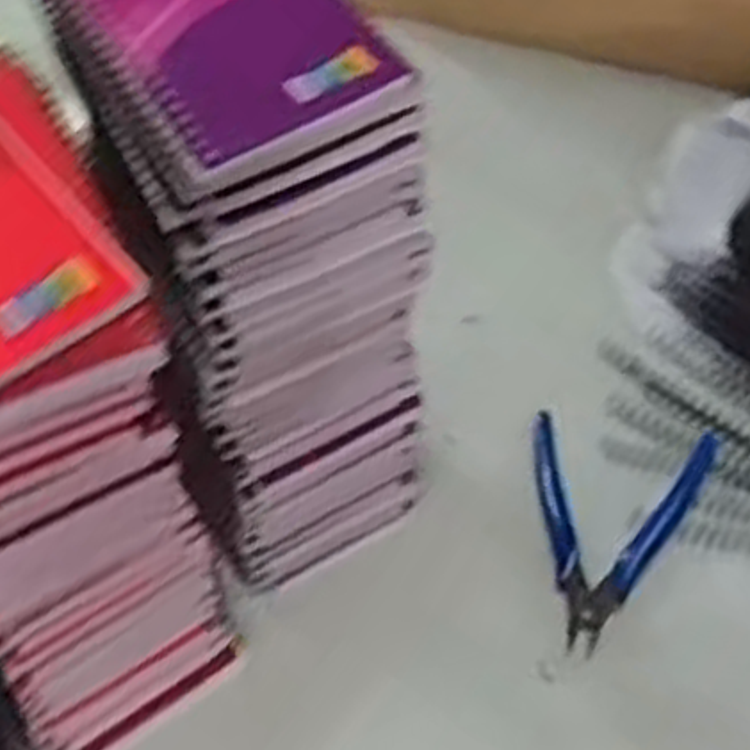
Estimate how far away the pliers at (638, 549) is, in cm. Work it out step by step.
Opposite edges: (712, 431), (568, 650)
True span across the line of sight ≈ 12.9 cm
Span in the image = sqrt((712 - 568)^2 + (650 - 431)^2) = 262 px
Focal length ≈ 1330 px
Depth = focal length * true span / span in the image = 1330 * 12.9 / 262 = 65.5 cm
